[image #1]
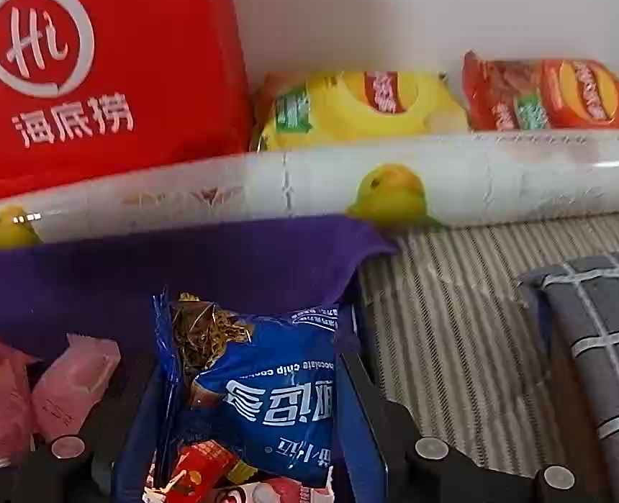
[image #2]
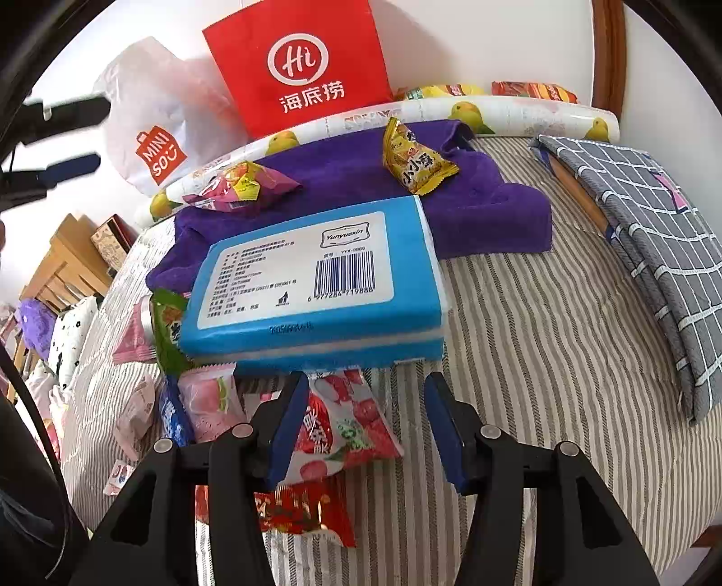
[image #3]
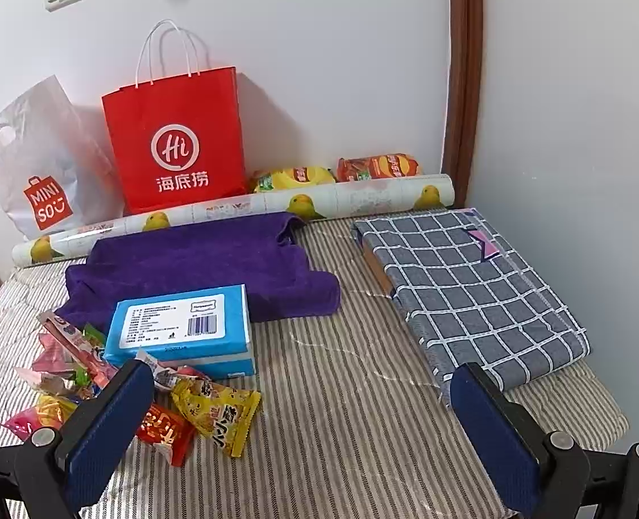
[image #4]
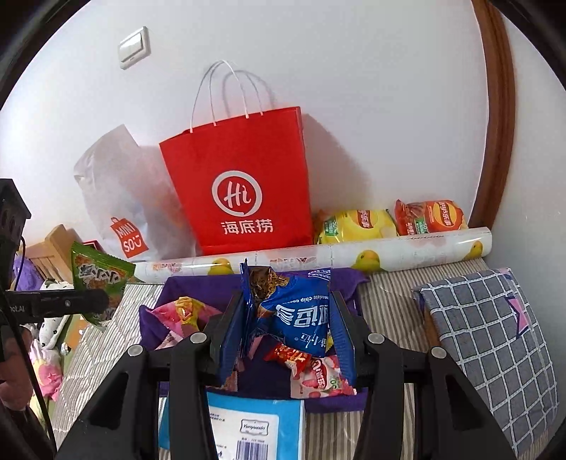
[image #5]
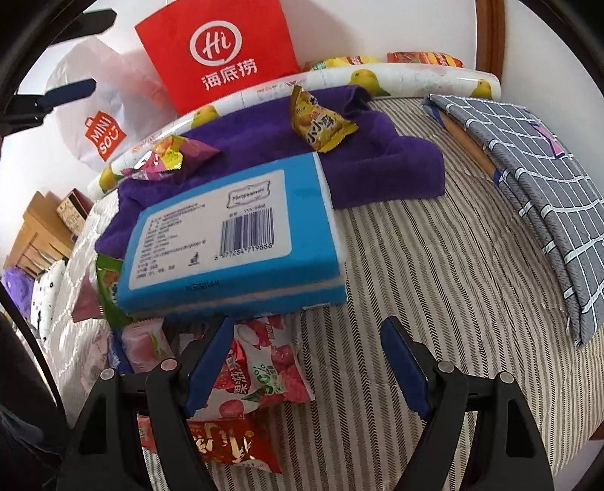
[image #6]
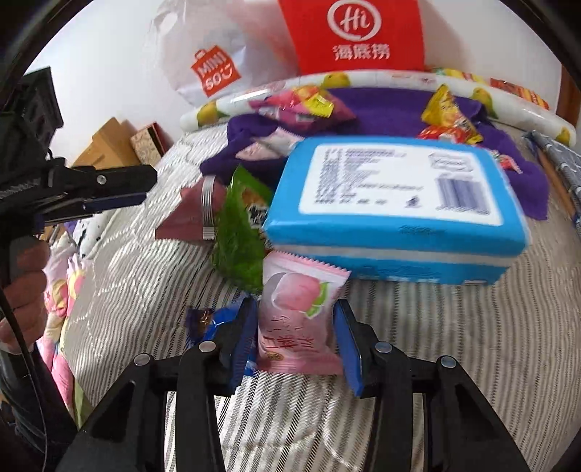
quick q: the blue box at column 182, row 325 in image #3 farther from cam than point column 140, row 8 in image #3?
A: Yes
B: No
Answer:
B: No
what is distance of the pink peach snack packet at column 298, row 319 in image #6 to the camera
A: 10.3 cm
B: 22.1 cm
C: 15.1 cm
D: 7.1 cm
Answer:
A: 10.3 cm
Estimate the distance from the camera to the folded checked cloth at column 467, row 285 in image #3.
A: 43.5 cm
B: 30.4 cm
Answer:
A: 43.5 cm
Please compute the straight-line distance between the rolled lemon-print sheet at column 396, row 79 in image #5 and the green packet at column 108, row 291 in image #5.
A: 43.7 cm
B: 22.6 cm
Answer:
A: 43.7 cm
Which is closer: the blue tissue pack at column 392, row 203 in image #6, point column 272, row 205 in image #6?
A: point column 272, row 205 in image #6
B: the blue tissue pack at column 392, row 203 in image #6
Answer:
B: the blue tissue pack at column 392, row 203 in image #6
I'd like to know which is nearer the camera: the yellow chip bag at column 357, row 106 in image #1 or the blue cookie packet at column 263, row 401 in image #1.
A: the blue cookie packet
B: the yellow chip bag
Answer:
A: the blue cookie packet
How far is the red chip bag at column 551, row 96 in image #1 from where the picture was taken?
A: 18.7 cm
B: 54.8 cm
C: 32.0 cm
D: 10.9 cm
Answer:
C: 32.0 cm
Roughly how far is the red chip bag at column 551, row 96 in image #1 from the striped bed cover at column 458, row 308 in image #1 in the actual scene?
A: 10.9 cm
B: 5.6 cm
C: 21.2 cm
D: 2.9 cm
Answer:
C: 21.2 cm
